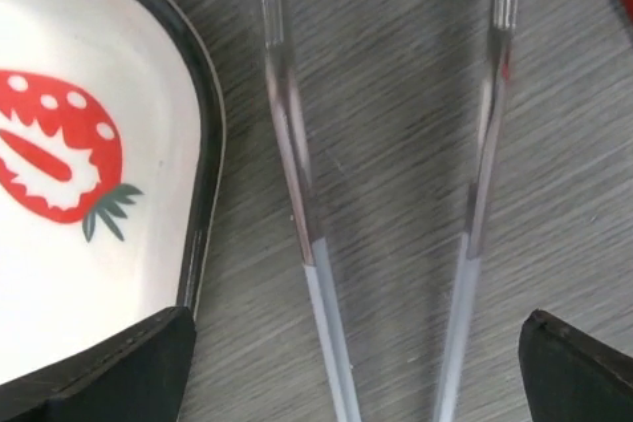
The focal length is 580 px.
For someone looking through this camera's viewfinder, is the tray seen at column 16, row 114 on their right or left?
Left
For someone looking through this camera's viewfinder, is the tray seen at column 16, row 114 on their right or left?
Left
